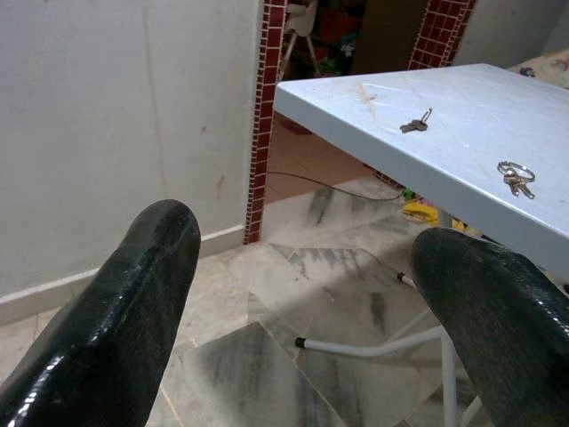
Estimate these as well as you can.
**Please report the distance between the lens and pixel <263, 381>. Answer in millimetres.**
902 mm.

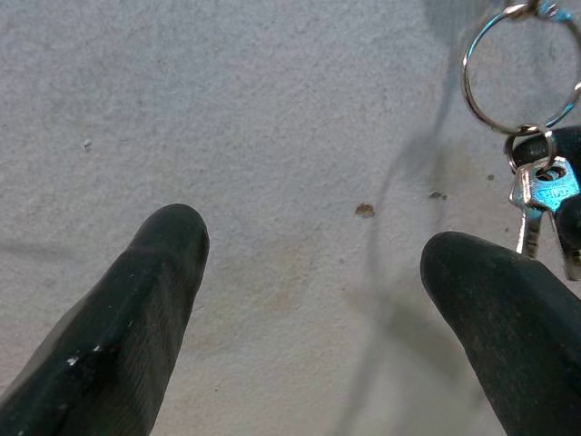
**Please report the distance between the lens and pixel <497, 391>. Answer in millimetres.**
71 mm.

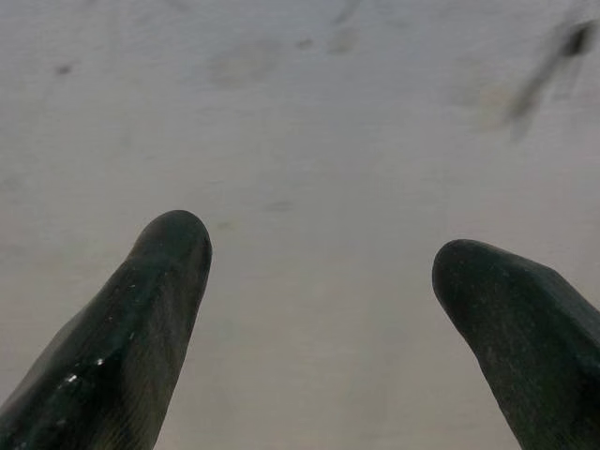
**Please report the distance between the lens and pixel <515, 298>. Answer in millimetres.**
73 mm.

